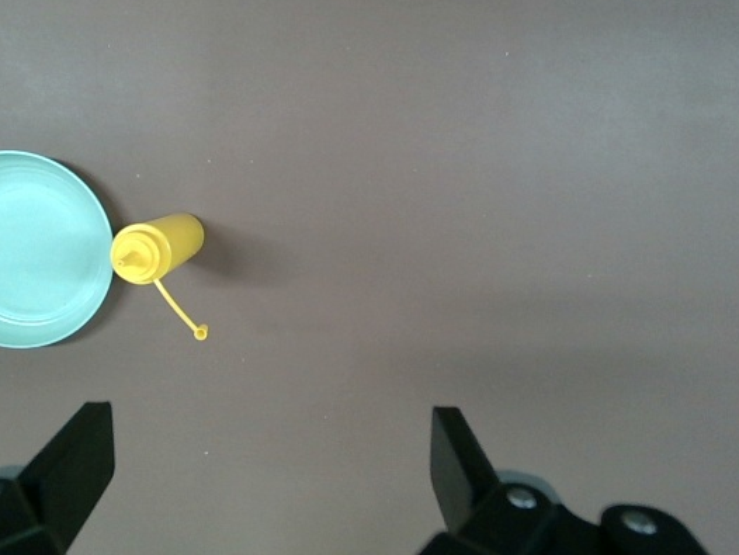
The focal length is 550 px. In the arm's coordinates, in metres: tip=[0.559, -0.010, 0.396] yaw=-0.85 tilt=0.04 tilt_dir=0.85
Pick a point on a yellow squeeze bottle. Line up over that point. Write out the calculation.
Yellow squeeze bottle: at (148, 249)
Spot straight below the gripper: (300, 250)
Gap right in the picture ≈ -0.112 m
Gap up in the picture ≈ 0.021 m
Picture right, in the arm's axes = (cos(yaw), sin(yaw)) = (cos(-0.85), sin(-0.85)) = (0.660, -0.751)
Picture up, in the arm's axes = (-sin(yaw), cos(yaw)) = (0.751, 0.660)
Move = gap right * picture right + gap up * picture up = -0.112 * (0.660, -0.751) + 0.021 * (0.751, 0.660) = (-0.058, 0.098) m
New position = tip + move = (0.559, -0.010) + (-0.058, 0.098) = (0.501, 0.088) m
Length of the move = sqrt((-0.058)^2 + 0.098^2) = 0.114 m
Already lined up (within 0.02 m)? 0.114 >= 0.02, so no
